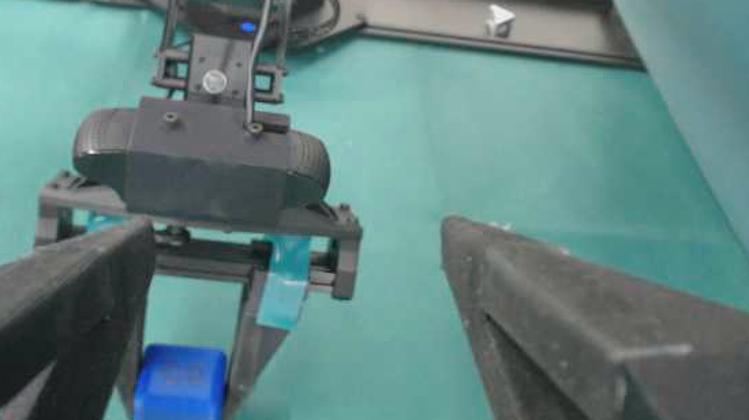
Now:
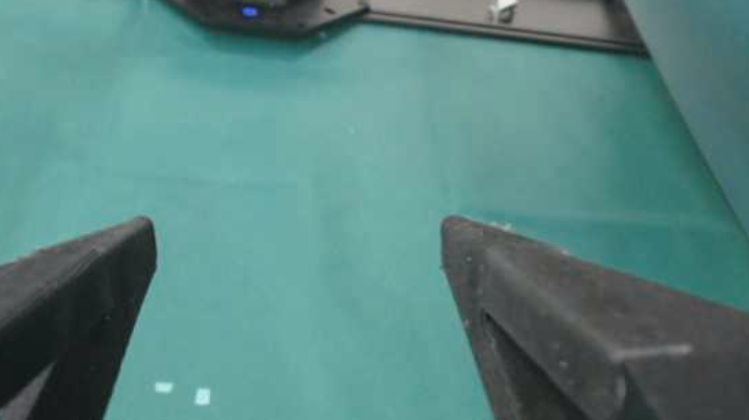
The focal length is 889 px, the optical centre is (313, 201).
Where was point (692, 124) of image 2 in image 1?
[689, 137]
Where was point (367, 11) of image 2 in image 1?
[365, 26]
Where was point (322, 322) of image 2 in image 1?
[322, 335]
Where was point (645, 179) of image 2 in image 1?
[644, 191]
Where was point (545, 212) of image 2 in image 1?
[543, 224]
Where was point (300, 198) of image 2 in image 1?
hidden
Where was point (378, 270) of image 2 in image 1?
[377, 283]
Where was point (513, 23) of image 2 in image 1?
[510, 38]
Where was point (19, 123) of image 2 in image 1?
[19, 137]
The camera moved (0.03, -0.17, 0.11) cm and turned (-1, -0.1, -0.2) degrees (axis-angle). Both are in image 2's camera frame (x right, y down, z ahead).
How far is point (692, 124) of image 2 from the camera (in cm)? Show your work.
Match in image 1: (689, 137)
Lens distortion: small
Without the rotation = (689, 137) rotated by (1, 0.1, 0.2) degrees = (692, 123)
Disparity in y = 123 - 124 = -1 px, too small to triangulate
Estimated depth: about 68.6 cm
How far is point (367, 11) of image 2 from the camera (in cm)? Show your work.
Match in image 1: (365, 26)
Lens distortion: small
Without the rotation = (365, 26) rotated by (1, 0.1, 0.2) degrees = (367, 10)
Disparity in y = 10 - 11 = -1 px, too small to triangulate
Estimated depth: about 73.7 cm
